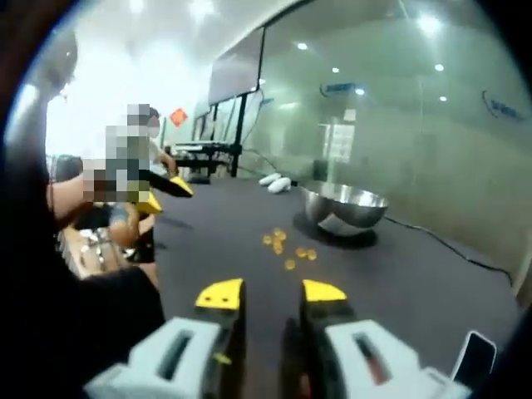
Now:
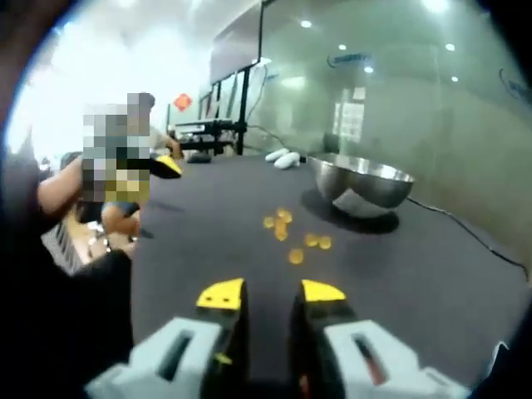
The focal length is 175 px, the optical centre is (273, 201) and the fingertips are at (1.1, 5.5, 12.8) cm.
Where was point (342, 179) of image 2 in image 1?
[326, 205]
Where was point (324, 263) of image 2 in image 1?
[313, 270]
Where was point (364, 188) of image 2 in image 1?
[344, 213]
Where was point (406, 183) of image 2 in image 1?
[380, 208]
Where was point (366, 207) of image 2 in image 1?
[346, 228]
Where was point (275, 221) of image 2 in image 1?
[273, 239]
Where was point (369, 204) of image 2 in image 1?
[348, 225]
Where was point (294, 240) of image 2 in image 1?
[288, 253]
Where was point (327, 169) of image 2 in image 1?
[314, 197]
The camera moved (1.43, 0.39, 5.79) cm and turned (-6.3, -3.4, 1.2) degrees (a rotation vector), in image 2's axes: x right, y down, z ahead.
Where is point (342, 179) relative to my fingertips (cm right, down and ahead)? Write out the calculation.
Match in image 1: (326, 205)
Lens distortion: small
Without the rotation = (326, 205) rotated by (6.3, 3.4, -1.2) degrees = (338, 184)
Parallax in y = 184 - 179 = 5 px, too small to triangulate
Depth by eye ≈ 21.5 cm
Right of the camera ≈ 8.9 cm
Down from the camera ≈ -2.9 cm
Offset = (right, down, depth) - fingertips = (8.9, -2.9, 21.5) - (1.1, 5.5, 12.8) = (7.8, -8.4, 8.7) cm
Would the fingertips close on that exact spot? no
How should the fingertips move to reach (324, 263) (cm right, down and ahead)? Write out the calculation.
Match in image 1: (313, 270)
Lens distortion: too large to triangulate
Depth by eye ≈ 17.5 cm
Right of the camera ≈ 5.5 cm
Down from the camera ≈ 6.6 cm
Offset = (right, down, depth) - fingertips = (5.5, 6.6, 17.5) - (1.1, 5.5, 12.8) = (4.4, 1.1, 4.7) cm
Would the fingertips close on that exact spot? no
